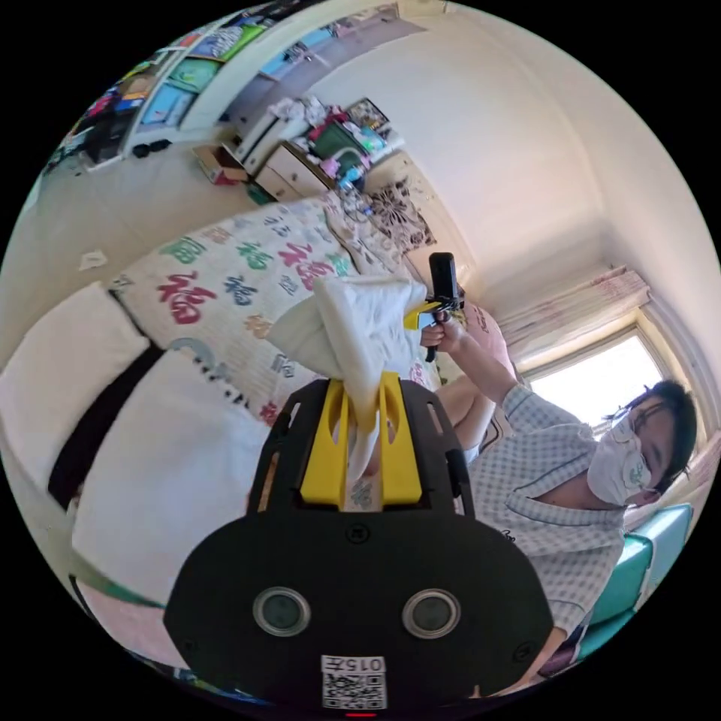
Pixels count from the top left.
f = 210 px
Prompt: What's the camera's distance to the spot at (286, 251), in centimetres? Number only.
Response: 64

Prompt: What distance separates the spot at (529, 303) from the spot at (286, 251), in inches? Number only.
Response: 104

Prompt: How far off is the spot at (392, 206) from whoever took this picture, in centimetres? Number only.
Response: 145

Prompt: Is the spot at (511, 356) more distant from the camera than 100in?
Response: No.

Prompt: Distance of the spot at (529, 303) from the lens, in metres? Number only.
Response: 1.99

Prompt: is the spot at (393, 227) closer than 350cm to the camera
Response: Yes.

